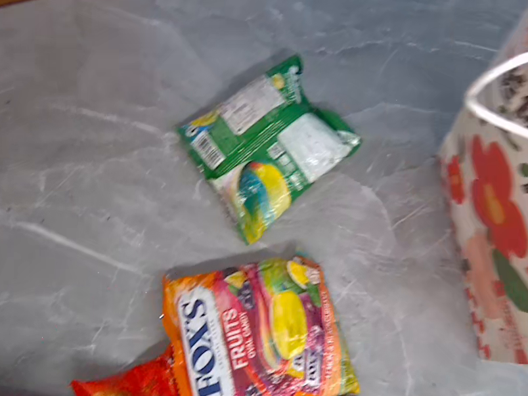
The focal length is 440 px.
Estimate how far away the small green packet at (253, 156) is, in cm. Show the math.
Physical span ≈ 13.1 cm
Opposite edges: (213, 187), (318, 108)
Span in the image = √((318 - 213)² + (187 - 108)²) = 131 px
Distance = focal length · physical span / span in the image = 440 · 13.1 / 131 = 44.0 cm
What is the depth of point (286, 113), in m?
0.442
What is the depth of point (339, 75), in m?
0.518
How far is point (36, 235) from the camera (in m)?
0.406
